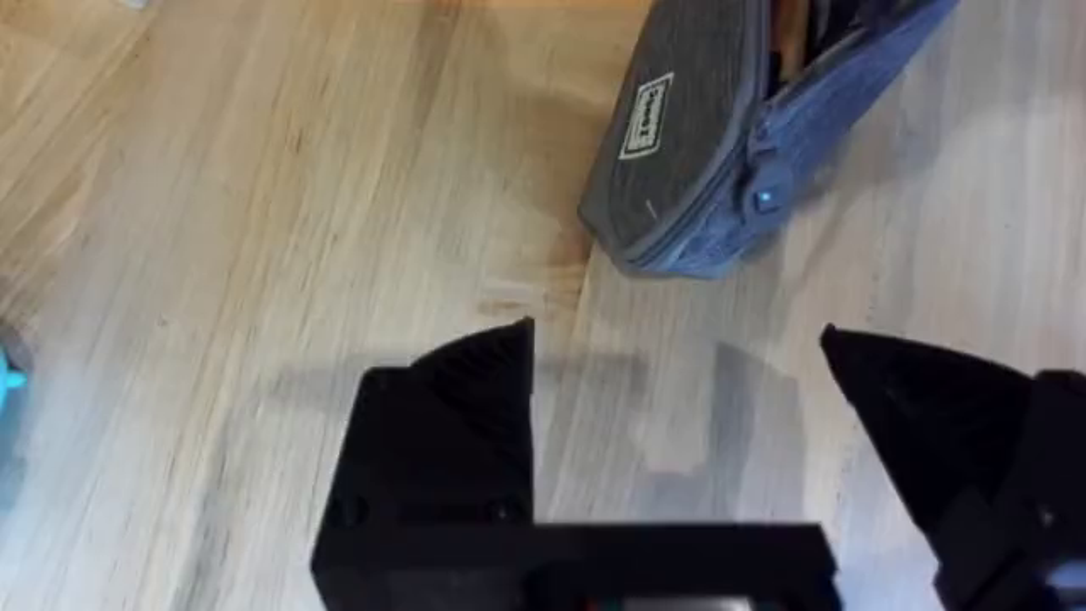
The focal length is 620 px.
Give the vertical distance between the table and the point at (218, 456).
0.0 cm.

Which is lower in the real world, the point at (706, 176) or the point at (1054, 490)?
The point at (706, 176).

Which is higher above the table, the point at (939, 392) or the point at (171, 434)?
The point at (939, 392).

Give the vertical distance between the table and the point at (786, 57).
4.2 cm.

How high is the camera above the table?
28.5 cm.

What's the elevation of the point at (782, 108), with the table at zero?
9.4 cm.

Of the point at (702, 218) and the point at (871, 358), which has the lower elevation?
The point at (702, 218).

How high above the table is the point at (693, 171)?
7.5 cm.

